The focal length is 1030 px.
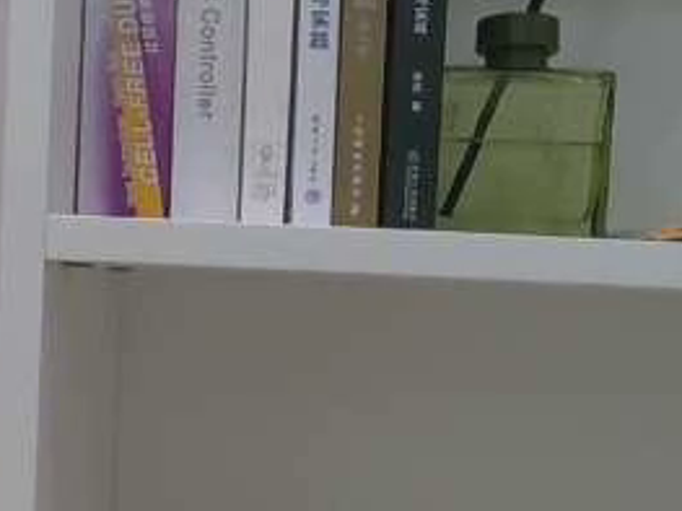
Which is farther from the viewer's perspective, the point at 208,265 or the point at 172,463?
the point at 172,463

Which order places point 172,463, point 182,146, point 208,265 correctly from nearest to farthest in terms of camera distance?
1. point 208,265
2. point 182,146
3. point 172,463

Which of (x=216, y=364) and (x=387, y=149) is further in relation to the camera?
(x=216, y=364)

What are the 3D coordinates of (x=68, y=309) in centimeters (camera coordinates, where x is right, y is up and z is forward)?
(-12.1, -2.4, 44.4)

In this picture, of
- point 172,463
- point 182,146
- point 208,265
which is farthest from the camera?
point 172,463

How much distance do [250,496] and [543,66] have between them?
30.5 cm

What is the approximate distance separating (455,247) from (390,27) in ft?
0.358

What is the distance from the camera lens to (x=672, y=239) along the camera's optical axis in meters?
0.485

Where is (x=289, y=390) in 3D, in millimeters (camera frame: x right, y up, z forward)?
(-34, -84, 635)

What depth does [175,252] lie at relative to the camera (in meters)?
0.404

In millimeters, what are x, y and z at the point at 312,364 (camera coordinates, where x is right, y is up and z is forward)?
(-19, -68, 637)

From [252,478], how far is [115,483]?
0.282ft

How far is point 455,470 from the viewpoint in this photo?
644 mm

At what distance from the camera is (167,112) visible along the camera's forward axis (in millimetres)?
455

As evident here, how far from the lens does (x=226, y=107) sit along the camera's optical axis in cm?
45.6

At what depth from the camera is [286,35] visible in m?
0.454

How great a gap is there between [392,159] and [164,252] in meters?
0.113

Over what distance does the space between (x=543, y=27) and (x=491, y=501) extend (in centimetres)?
28.9

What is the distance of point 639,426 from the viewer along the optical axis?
0.654 meters

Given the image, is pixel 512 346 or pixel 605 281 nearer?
pixel 605 281

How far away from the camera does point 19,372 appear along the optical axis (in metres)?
0.389

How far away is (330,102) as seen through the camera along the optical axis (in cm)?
45.5

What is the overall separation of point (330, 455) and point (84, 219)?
0.292 meters
